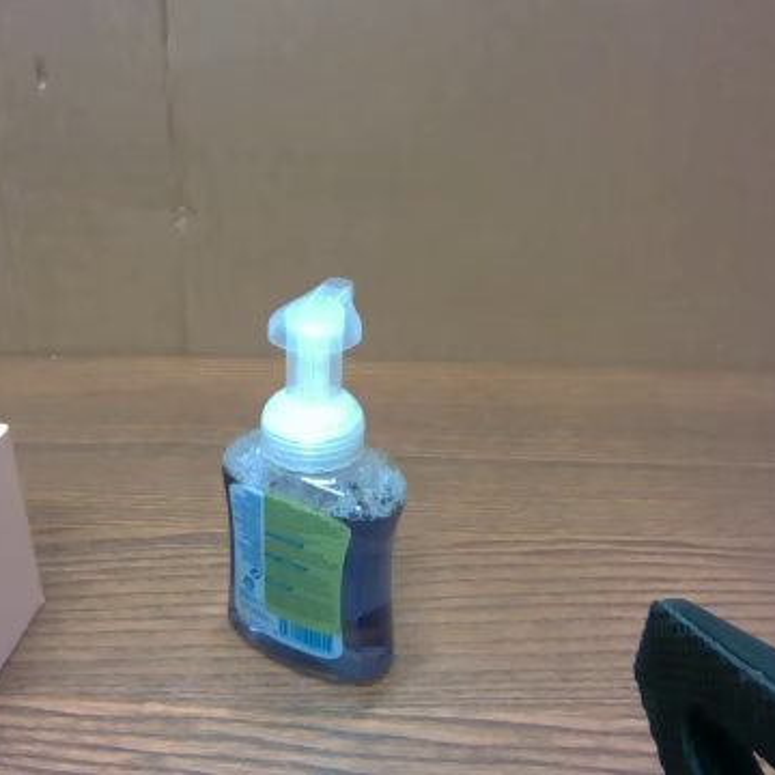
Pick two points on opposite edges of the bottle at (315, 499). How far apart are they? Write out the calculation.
Actual size ≈ 17.0 cm
Opposite edges: (315, 289), (315, 674)
Apparent size = 674 − 289 = 385 px
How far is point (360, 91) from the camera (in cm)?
53.7
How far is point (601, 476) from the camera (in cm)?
46.3
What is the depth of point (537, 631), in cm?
34.0
